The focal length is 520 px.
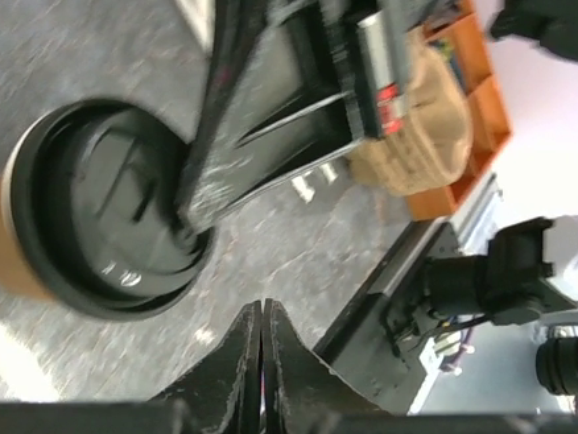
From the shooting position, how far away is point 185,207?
198mm

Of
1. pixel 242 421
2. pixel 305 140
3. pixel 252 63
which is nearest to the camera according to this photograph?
pixel 242 421

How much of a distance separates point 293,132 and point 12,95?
6.36 inches

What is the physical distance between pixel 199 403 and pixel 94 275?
0.111 m

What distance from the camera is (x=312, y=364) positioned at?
95mm

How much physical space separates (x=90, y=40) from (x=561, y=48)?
25.6 centimetres

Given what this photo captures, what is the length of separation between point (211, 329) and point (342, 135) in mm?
181

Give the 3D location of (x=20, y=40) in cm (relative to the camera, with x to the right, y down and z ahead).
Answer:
(-14.7, -9.7, 28.1)

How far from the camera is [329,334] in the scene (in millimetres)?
443

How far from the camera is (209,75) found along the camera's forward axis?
0.205m

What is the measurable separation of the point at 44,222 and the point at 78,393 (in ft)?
0.459

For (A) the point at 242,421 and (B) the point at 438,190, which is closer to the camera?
(A) the point at 242,421

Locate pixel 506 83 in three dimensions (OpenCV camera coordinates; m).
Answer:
(0.299, -0.183, 0.735)

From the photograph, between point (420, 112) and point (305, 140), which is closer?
point (305, 140)

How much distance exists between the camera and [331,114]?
222mm

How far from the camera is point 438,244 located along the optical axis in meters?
0.602

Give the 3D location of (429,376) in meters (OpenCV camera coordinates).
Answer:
(0.151, 0.173, 0.554)

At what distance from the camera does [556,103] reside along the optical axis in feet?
2.345

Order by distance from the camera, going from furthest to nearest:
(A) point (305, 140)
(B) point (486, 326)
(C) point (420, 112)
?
(B) point (486, 326) > (C) point (420, 112) > (A) point (305, 140)

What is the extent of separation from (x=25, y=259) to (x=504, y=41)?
2.294ft

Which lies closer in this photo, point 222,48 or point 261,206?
point 222,48

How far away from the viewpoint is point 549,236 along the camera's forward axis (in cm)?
46.8

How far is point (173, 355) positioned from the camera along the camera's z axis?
0.319 m
